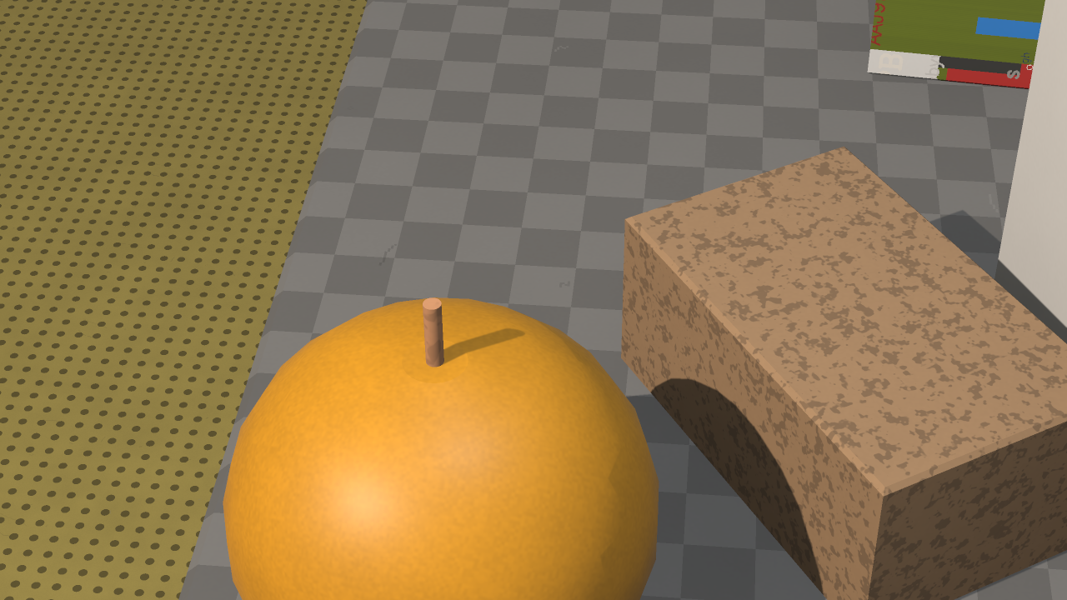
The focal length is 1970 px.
From the viewpoint, point <98, 458> is farther than point <907, 37> by approximately 88.3 centimeters.
From the viewpoint, point <94, 428> is farther than point <476, 482> by approximately 106.7 centimeters.
From the viewpoint, point <922, 237> is farther than point <286, 367> by approximately 4.8 centimeters.
From the viewpoint of this photo, point <1026, 108> is 33.1 centimeters away.
